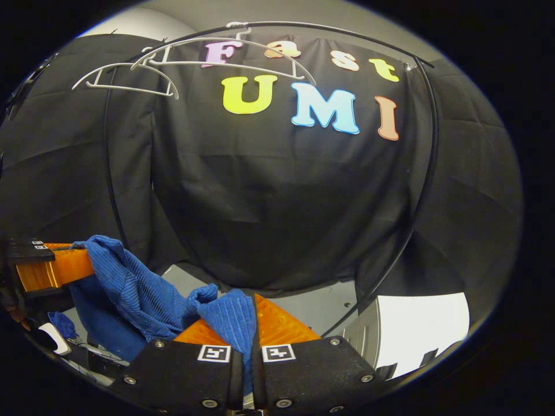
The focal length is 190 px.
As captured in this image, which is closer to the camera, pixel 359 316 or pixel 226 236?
pixel 359 316

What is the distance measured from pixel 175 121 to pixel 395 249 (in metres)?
1.585

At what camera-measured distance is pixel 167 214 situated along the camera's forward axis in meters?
0.979

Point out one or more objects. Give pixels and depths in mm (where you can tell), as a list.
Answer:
- blue garment (136, 289)
- grey floor (309, 303): 1066 mm

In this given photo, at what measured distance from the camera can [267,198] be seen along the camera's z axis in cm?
90.9

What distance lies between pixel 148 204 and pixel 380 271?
61.96 inches

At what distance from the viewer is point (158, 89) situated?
2.608 ft

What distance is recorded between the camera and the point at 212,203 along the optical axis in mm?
931

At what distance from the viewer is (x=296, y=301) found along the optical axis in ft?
3.544

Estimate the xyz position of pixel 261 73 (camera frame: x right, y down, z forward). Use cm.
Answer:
(-4.3, -84.7, 77.1)

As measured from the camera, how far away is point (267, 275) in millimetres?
1069

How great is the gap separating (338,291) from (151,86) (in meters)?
2.076

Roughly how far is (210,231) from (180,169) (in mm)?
442

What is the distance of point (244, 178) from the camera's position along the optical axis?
89.3 cm

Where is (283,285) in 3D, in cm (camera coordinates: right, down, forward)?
(5.6, 57.4, 112.2)

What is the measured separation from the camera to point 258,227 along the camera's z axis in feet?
3.134

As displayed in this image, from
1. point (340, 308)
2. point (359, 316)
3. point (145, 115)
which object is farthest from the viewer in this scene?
point (340, 308)
